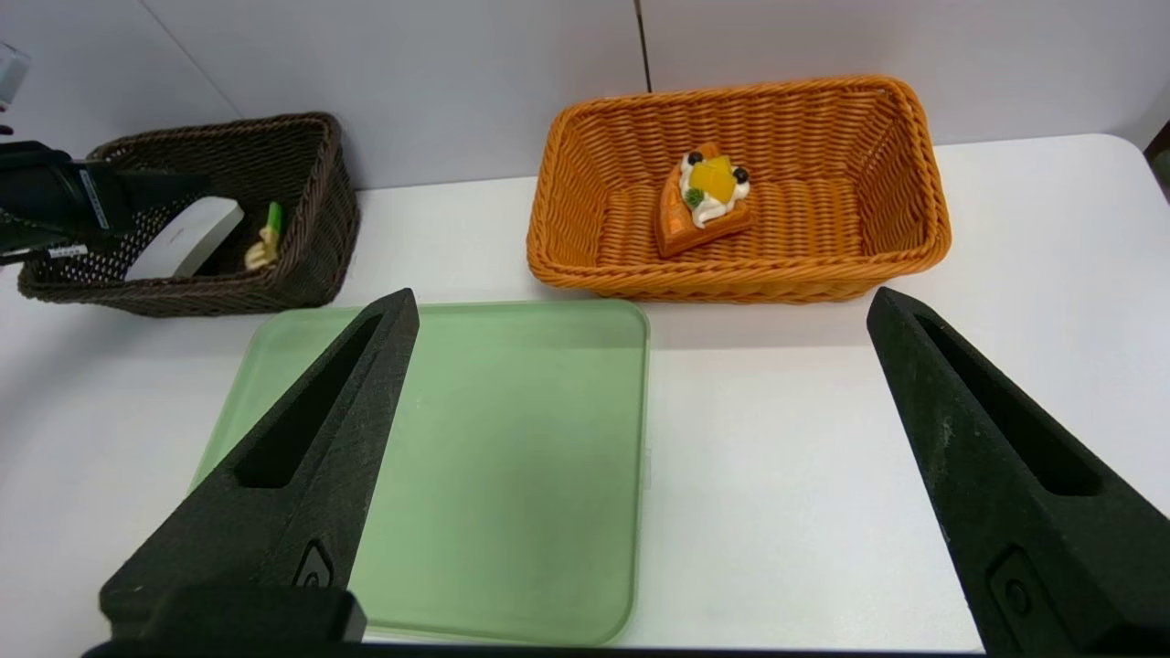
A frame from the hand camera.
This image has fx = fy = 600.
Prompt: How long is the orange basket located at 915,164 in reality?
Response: Around 11.6 inches

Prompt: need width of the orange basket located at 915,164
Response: Around 7.2 inches

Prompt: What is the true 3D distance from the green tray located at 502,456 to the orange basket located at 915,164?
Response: Around 14.8 inches

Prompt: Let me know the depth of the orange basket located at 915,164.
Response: Around 16.8 inches

